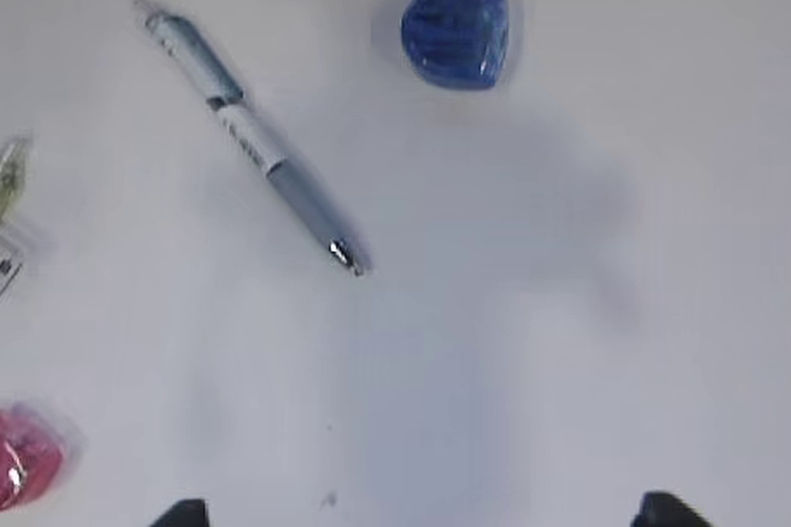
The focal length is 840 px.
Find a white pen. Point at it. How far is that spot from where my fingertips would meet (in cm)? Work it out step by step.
Where the fingertips would meet: at (415, 519), depth ≈ 12.1 cm
White pen: at (169, 30), depth ≈ 35.1 cm
Ahead = object depth - fingertip depth = 35.1 - 12.1 = 23.0 cm
Right of the fingertips ≈ -10.3 cm
Down from the fingertips ≈ -15.4 cm
Straight-line distance = √(ahead² + right² + down²) = √(23.0² + (-10.3)² + (-15.4)²) = 29.5 cm
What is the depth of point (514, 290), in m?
0.339
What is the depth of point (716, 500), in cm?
32.8
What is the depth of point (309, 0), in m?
0.350
